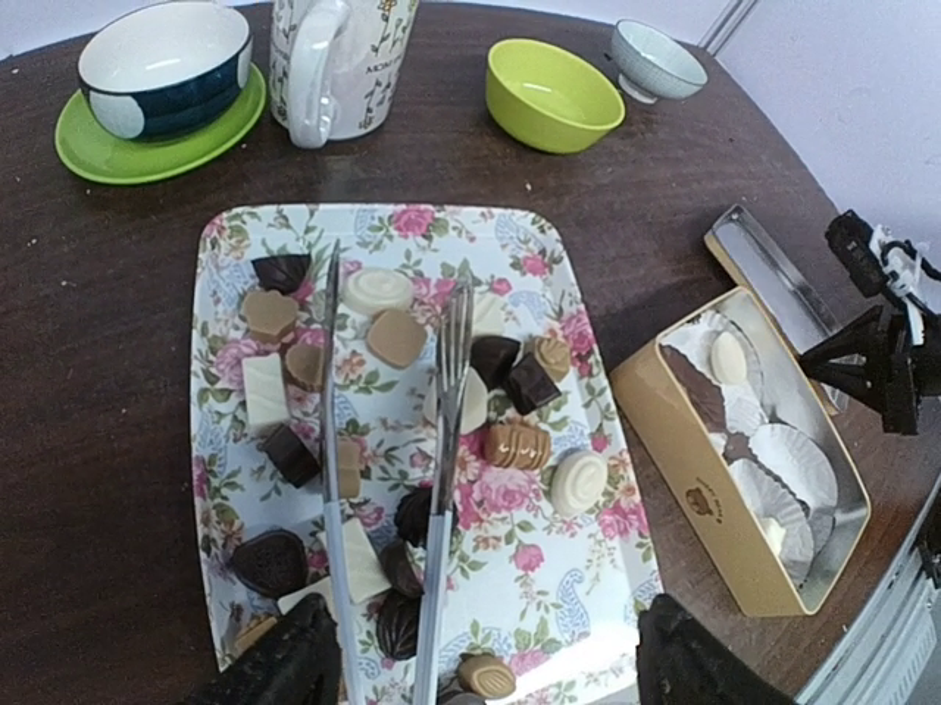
> State the lateral offset of the floral tray near (547,594) with respect to the gripper tips.
(a) left: 1.2 inches
(b) right: 1.2 inches
(b) right: 1.2 inches
> Is the gripper to the left of the green saucer near (103,157) in the image?
(a) Yes
(b) No
(b) No
> lateral offset of the green bowl near (550,77) from the gripper fingers?
(a) right: 2.0 inches
(b) left: 2.0 inches
(a) right: 2.0 inches
> Determine the left-right offset of the mug near (318,52) from the fingertips.
(a) left: 3.3 inches
(b) right: 3.3 inches
(a) left: 3.3 inches
> distance from camera to the floral tray near (547,594)?
(a) 17.6 inches
(b) 8.8 inches
(b) 8.8 inches
> how far till the fingertips are even with the green bowl near (550,77)
(a) 14.7 inches
(b) 27.1 inches
(a) 14.7 inches
> From the fingertips, how far forward (along the gripper axis) is the green saucer near (103,157)?
(a) 11.1 inches
(b) 7.6 inches
(b) 7.6 inches
